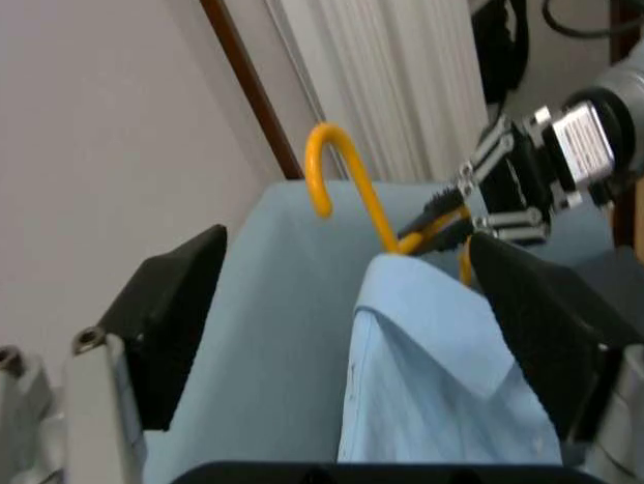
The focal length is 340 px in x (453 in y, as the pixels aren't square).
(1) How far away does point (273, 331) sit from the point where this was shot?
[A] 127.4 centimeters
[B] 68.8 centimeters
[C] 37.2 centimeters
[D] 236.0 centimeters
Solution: B
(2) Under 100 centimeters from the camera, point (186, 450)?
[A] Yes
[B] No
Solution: A
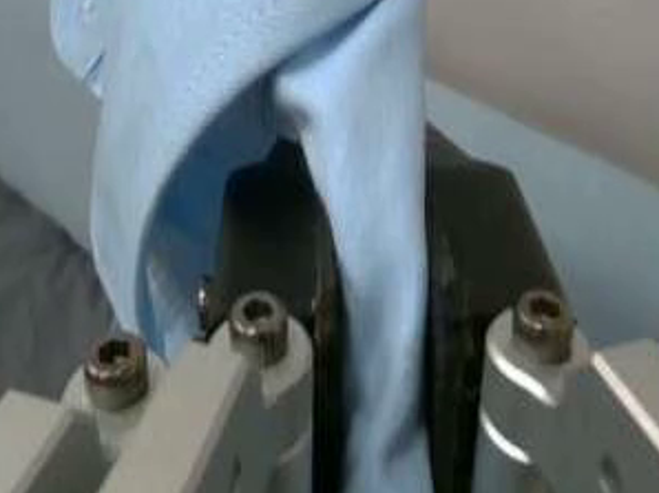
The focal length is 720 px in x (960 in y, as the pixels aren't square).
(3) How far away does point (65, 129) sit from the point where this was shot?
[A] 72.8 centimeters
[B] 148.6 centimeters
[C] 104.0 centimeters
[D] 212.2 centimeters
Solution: C
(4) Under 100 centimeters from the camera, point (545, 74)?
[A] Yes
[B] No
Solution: A
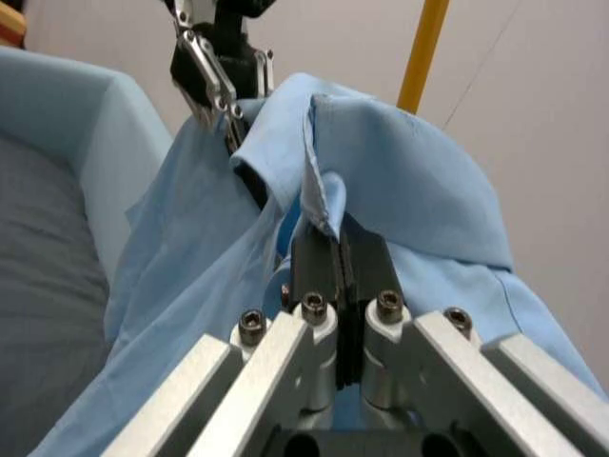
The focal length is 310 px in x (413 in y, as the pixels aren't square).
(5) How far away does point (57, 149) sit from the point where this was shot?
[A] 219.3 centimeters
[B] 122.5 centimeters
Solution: B
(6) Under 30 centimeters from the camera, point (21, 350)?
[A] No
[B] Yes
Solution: A
